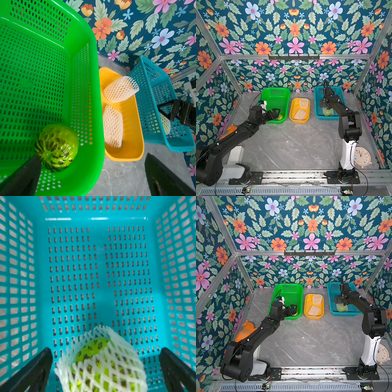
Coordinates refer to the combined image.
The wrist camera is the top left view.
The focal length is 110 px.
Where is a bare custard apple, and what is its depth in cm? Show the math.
Location: (57, 147)
Edges: (39, 134), (74, 159)
Apparent size = sqrt((74 - 39)^2 + (159 - 134)^2) = 43 px
Real size: about 6.9 cm
Depth = focal length * real size / apparent size = 110 * 6.9 / 43 = 17.7 cm
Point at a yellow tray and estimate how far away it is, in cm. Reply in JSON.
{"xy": [130, 151], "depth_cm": 31.5}
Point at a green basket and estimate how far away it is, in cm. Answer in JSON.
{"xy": [15, 71], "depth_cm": 23.7}
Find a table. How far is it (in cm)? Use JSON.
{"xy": [121, 179], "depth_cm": 30.4}
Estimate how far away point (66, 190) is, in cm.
14.3
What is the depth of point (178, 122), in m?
0.50
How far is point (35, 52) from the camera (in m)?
0.28
